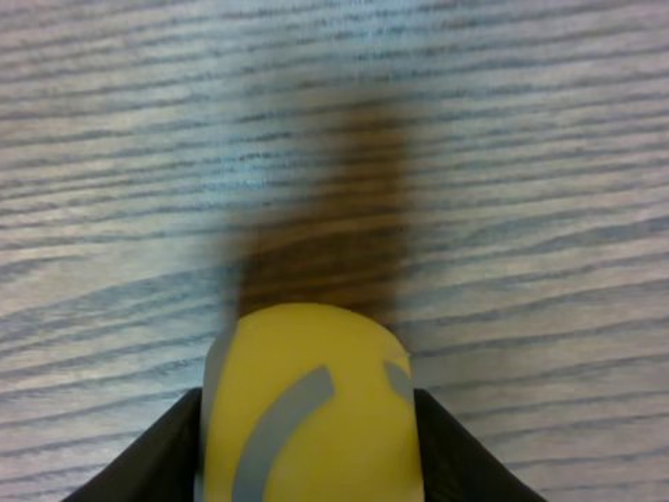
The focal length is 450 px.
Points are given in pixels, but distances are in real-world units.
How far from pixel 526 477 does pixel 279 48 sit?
13.7cm

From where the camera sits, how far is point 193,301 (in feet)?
0.39

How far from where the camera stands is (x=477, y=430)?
0.434 ft

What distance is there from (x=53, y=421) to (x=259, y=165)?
0.10 m

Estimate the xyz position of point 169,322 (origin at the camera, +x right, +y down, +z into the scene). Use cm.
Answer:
(-4.6, 2.0, 12.2)

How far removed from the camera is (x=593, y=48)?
0.10m

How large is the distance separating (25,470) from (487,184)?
0.16 m

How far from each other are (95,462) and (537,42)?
0.17 meters

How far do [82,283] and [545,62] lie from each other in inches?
5.03

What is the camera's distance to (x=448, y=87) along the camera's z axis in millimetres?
106

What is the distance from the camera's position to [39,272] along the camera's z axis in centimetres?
11.7

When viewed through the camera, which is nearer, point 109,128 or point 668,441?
point 109,128

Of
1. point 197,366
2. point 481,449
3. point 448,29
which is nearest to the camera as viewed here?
point 481,449

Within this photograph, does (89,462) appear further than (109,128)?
Yes

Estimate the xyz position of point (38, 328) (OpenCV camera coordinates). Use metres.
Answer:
(-0.084, 0.022, 0.122)

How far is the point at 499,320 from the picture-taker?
123 millimetres

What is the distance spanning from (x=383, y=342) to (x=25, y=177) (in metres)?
0.10

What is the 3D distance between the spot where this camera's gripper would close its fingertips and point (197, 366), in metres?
0.04

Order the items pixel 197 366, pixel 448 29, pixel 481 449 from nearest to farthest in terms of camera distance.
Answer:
pixel 481 449, pixel 448 29, pixel 197 366

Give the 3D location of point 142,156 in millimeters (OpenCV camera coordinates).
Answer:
(-48, -23, 109)

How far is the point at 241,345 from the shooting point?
0.09m

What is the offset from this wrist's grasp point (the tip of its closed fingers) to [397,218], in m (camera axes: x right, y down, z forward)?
(0.023, -0.043, 0.020)

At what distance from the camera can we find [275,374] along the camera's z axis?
0.266 feet

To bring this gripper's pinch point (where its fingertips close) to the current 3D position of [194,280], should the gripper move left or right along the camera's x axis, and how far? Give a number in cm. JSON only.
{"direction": "left", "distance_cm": 3.0}

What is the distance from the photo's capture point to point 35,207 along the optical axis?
0.11m

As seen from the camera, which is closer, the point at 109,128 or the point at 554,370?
the point at 109,128

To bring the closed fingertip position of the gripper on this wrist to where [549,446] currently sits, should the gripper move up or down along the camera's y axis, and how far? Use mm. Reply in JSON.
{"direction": "down", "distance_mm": 22}
